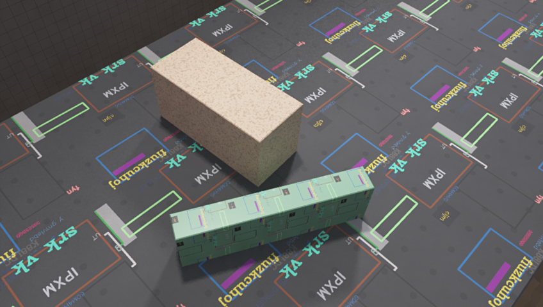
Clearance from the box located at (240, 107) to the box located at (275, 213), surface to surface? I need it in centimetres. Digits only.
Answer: 3.9
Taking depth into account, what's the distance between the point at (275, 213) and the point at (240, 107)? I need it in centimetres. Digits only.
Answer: 11.6
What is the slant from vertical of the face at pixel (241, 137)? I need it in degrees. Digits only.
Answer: 0
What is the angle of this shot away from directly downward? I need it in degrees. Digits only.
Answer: 38
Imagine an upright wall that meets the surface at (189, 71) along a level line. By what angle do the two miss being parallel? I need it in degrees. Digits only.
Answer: 90
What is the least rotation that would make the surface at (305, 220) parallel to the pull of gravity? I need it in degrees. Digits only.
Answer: 0
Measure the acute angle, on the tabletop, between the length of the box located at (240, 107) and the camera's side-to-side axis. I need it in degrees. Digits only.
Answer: 40
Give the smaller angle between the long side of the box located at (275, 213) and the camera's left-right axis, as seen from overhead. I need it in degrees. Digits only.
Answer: 18
